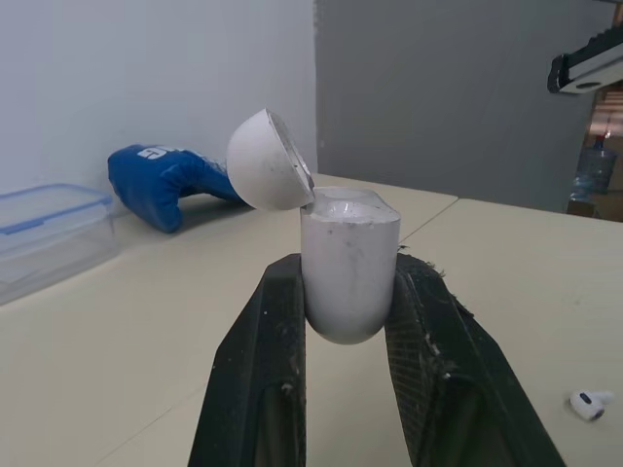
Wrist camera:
1. Tell me: the earbud case at (349, 244) or the spot at (459, 201), which is nearer the camera?
earbud case at (349, 244)
2. Find the distance between the spot at (277, 274) and the camera. Use m. No need to be exact. Number only.
0.08
3. Guess how far the spot at (445, 317) is from the lens. Use m. No need to be exact. Number only.
0.07
4. How far into the scene is the spot at (131, 252), counting from the camera, in m? No need to be exact. Number only.
0.46
5. If you stretched a string from the spot at (131, 252) straight to the spot at (277, 274), how long would it be, in m? No need to be exact. Number only.
0.43
6. How far off is the spot at (483, 359) from the spot at (242, 191), in m? No need to be exact. Number only.
0.05
